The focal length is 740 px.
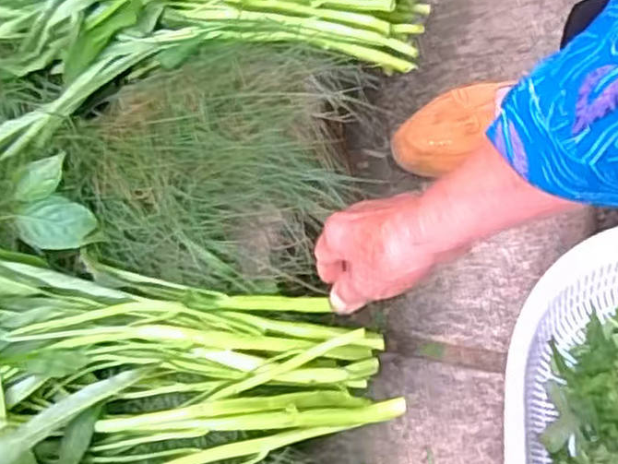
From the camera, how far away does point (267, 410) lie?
52.4 centimetres

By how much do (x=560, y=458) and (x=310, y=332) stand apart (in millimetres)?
226

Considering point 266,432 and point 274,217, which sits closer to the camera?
point 266,432

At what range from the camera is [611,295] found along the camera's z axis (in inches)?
24.64

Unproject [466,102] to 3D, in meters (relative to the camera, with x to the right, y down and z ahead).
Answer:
(0.152, -0.125, 0.695)

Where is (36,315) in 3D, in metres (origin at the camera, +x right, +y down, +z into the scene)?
(-0.196, 0.059, 0.555)

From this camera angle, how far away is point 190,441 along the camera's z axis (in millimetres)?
523

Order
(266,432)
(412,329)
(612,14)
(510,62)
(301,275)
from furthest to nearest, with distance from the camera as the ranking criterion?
1. (510,62)
2. (412,329)
3. (301,275)
4. (266,432)
5. (612,14)

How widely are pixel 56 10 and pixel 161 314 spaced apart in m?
0.305

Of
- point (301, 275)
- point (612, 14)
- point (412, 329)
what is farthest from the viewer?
point (412, 329)

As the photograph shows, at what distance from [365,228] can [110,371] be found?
0.713ft

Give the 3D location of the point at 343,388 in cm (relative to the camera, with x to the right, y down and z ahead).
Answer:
(2.7, 11.6, 55.9)

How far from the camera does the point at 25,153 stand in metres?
0.692

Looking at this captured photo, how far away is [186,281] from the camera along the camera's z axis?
56.6cm

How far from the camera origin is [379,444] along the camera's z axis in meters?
0.630

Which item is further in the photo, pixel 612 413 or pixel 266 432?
pixel 612 413

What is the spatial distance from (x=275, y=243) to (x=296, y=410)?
0.131 m

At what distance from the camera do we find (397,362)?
65.5 cm

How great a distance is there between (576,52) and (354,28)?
32.7cm

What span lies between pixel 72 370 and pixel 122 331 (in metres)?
0.042

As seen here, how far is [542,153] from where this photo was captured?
343 mm

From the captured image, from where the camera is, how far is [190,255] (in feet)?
1.861
